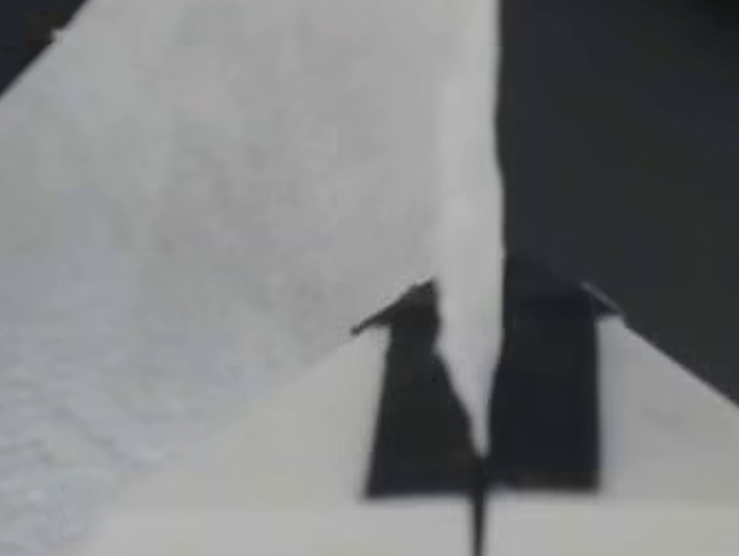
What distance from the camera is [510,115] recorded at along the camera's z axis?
23.9 cm

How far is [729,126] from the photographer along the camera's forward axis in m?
0.25

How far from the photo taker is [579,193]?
0.782 ft

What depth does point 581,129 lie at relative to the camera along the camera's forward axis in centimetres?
24.3

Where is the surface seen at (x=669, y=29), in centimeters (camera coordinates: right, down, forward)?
(5.5, -4.5, 25.4)

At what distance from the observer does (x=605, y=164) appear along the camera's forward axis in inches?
9.51

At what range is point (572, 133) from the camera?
0.794 ft

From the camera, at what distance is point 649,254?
9.35 inches

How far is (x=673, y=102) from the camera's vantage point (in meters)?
0.25

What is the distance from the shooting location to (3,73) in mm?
219
